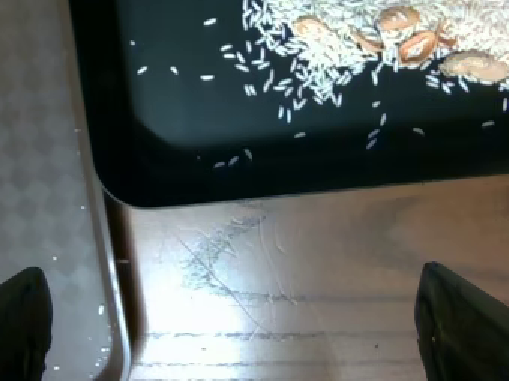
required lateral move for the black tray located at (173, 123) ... Left
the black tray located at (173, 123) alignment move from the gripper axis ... 28mm to the left / 34mm down
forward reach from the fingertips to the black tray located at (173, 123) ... 165mm
